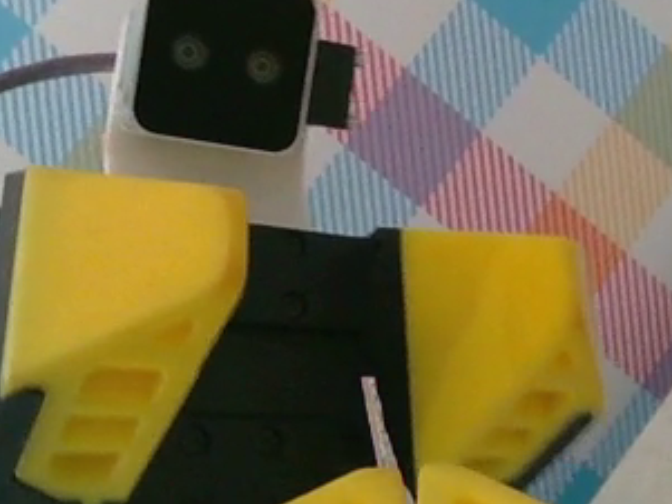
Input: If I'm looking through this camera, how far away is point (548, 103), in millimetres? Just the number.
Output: 775
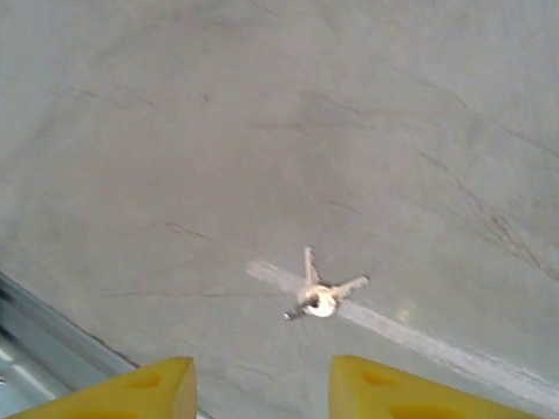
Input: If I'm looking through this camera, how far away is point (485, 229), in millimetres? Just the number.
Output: 173
